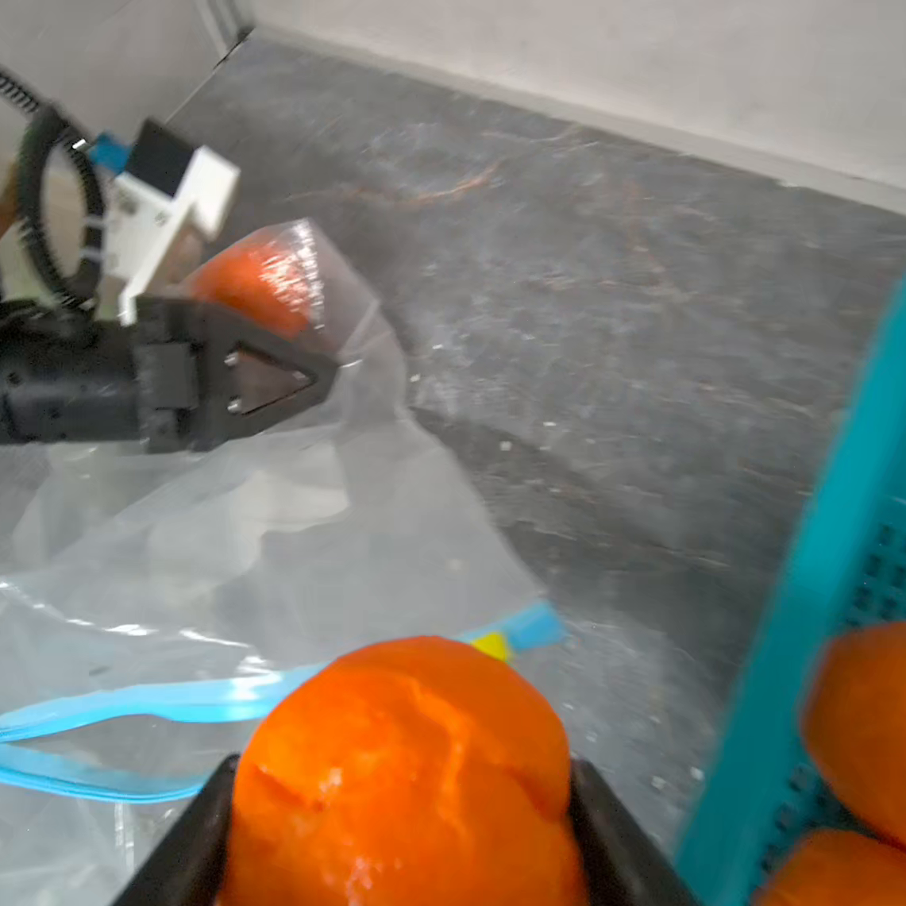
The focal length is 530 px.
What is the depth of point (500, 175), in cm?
37.7
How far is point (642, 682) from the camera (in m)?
0.24
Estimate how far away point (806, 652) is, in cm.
14.3
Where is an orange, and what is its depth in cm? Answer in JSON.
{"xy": [399, 831], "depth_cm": 7.0}
